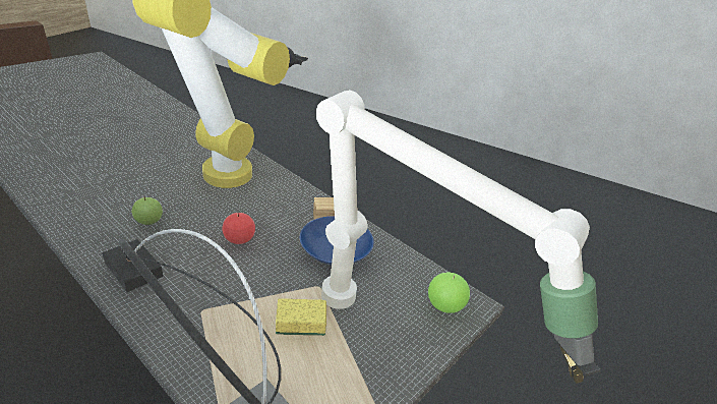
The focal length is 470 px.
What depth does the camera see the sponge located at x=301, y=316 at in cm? The sponge located at x=301, y=316 lies at roughly 85.1 cm from the camera.
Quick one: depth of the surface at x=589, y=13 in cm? The surface at x=589, y=13 appears at a camera distance of 247.3 cm.
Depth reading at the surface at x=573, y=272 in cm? The camera is separated from the surface at x=573, y=272 by 61.3 cm.
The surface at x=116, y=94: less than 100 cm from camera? No
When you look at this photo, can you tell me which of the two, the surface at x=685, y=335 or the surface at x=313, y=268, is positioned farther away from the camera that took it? Checking the surface at x=685, y=335 against the surface at x=313, y=268, the farther from the camera turns out to be the surface at x=685, y=335.
